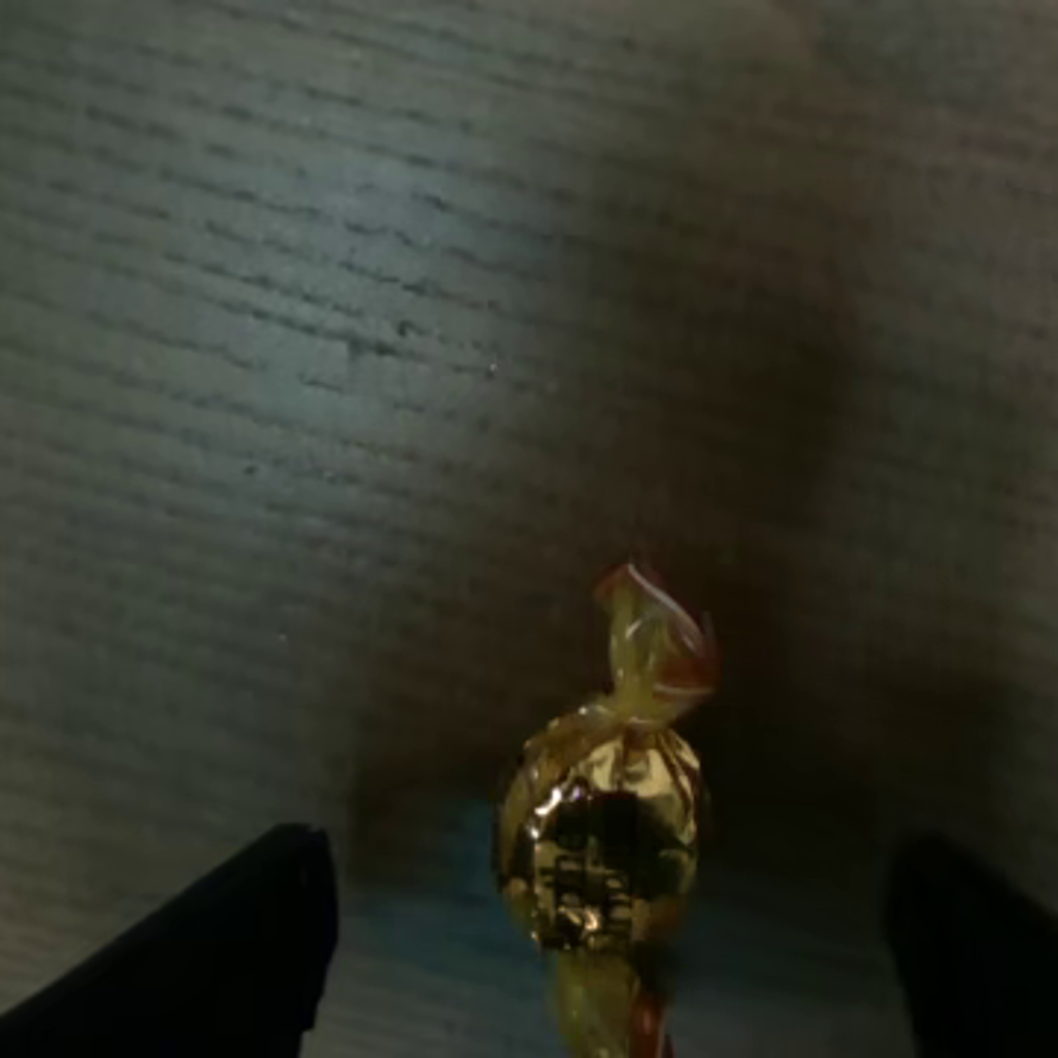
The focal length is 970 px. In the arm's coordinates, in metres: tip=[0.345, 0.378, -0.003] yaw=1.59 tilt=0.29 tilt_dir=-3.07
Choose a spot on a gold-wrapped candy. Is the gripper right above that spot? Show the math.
Gold-wrapped candy: at (603, 833)
Where the gripper would land: (626, 833)
Gap right in the picture ≈ -0.002 m
Gap up in the picture ≈ 0.007 m
Picture right, in the arm's axes = (cos(yaw), sin(yaw)) = (cos(1.59), sin(1.59)) = (-0.019, 1.000)
Picture up, in the arm's axes = (-sin(yaw), cos(yaw)) = (-1.000, -0.019)
Move = gap right × picture right + gap up × picture up = -0.002 × (-0.019, 1.000) + 0.007 × (-1.000, -0.019) = (-0.007, -0.002) m
Target = tip + move = (0.345, 0.378) + (-0.007, -0.002) = (0.338, 0.376) m
Length of the move = √((-0.007)² + (-0.002)²) = 0.007 m
Lined up (within 0.02 m)? 0.007 < 0.02, so yes
